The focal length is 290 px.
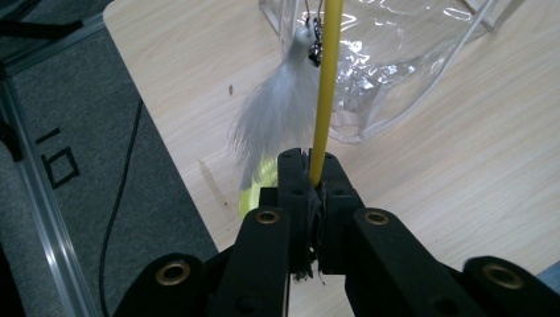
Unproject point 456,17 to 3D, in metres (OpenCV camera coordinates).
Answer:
(0.243, -0.194, 0.392)

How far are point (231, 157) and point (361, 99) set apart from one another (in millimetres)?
185

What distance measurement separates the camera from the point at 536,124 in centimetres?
36.0

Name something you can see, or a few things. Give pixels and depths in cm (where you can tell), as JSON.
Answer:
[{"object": "yellow wand", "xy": [322, 93]}, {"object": "feather", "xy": [280, 112]}, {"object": "bag", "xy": [396, 60], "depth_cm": 38.5}]

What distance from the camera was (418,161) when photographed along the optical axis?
1.176ft

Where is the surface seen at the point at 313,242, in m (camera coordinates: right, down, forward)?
(0.010, 0.026, 0.090)

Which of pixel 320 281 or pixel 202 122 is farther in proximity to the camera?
pixel 202 122

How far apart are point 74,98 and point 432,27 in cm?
122.7

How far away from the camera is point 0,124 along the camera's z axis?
3.383 ft

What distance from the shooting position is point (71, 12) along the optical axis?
1174 millimetres

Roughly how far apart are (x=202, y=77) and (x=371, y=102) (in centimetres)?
23.1

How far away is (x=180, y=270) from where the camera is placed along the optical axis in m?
0.061

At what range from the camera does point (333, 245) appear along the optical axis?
0.084 meters

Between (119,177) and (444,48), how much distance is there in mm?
1049

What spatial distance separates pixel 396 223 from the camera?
0.071 metres

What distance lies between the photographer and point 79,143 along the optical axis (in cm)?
106.0

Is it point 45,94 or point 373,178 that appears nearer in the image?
point 373,178
